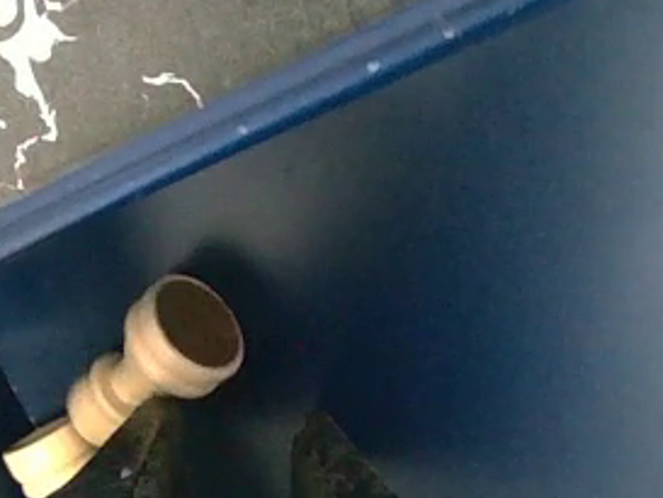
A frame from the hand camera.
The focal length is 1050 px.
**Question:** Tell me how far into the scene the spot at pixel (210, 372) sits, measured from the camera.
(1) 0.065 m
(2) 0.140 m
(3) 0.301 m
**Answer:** (2)

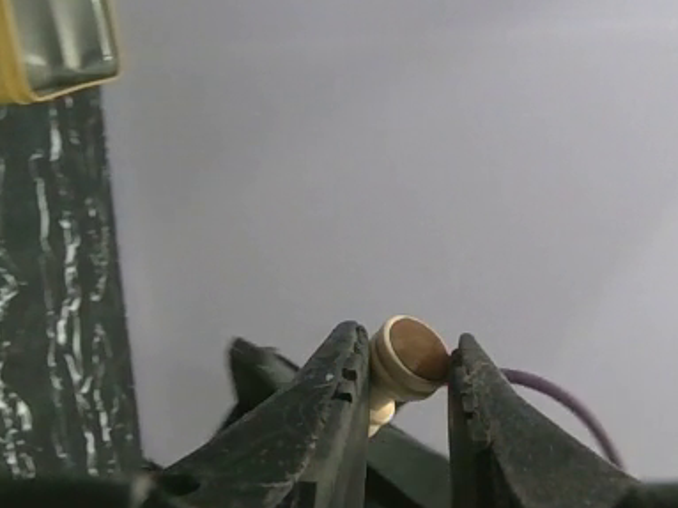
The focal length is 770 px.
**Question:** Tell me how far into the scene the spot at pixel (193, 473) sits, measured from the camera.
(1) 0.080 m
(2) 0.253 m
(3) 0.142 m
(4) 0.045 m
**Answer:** (1)

